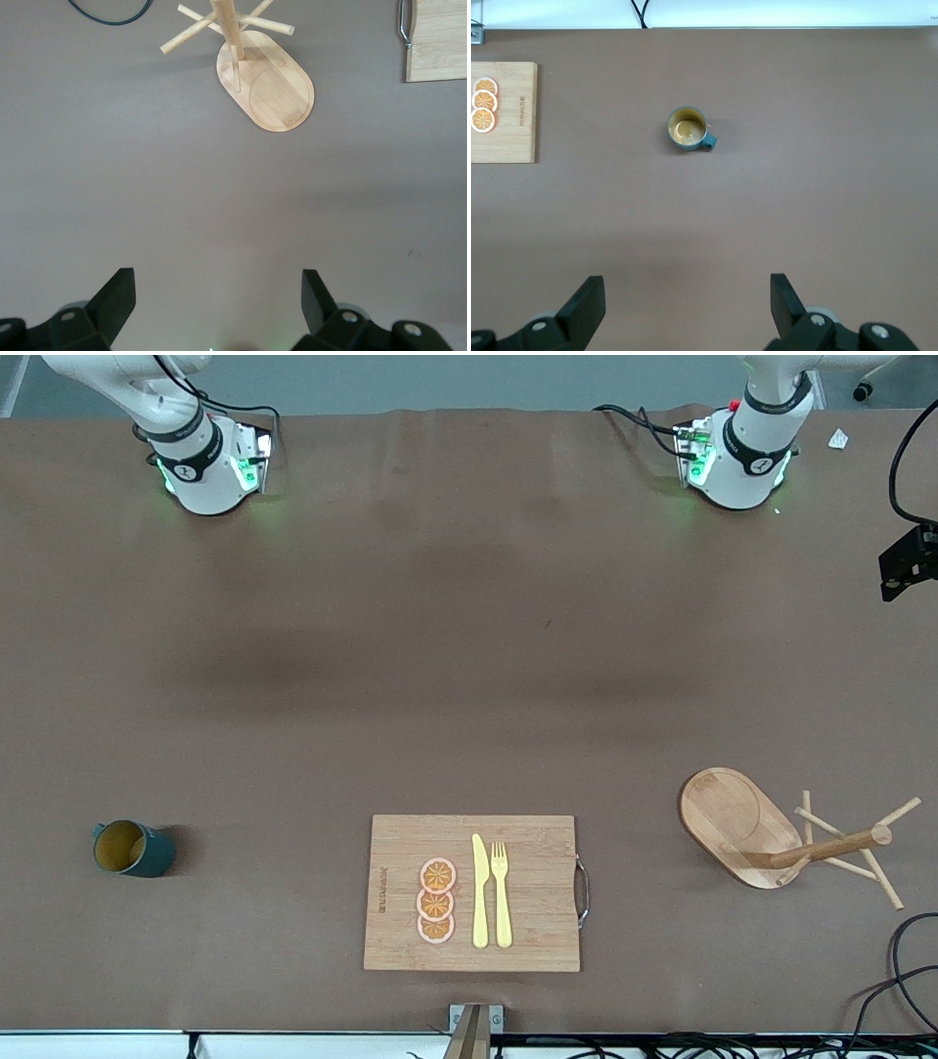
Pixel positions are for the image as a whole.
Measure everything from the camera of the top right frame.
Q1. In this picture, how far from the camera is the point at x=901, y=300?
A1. ~650 mm

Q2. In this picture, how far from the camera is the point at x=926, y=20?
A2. ~673 mm

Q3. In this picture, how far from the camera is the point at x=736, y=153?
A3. ~667 mm

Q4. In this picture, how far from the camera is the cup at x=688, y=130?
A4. ~666 mm

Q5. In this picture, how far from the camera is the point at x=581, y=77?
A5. ~675 mm

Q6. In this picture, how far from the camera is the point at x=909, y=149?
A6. ~667 mm

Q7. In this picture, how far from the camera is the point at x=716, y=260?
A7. ~655 mm

